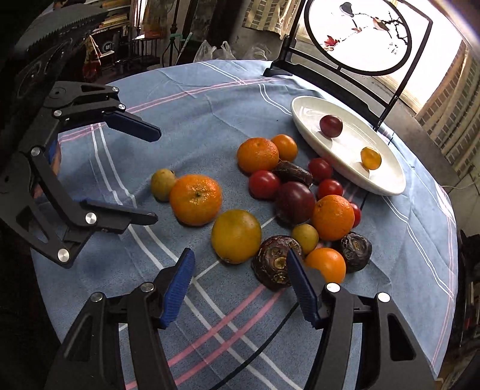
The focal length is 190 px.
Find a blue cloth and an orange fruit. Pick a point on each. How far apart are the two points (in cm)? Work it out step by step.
Blue cloth: at (207, 107), depth ≈ 24.6 cm
Orange fruit: at (195, 195), depth ≈ 13.6 cm
Gap in the image plane ≈ 13.9 cm
Depth gap = 24.6 − 13.6 = 11.0 cm
Total distance = √(gap in the image plane² + depth gap²) = √(13.9² + 11.0²) = 17.7 cm
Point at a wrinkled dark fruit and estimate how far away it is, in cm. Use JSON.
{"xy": [269, 264], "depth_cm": 12.8}
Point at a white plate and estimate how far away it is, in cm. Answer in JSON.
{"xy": [340, 151], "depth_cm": 27.0}
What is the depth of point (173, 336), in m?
0.097
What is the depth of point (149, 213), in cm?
11.1
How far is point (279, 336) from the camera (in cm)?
11.2
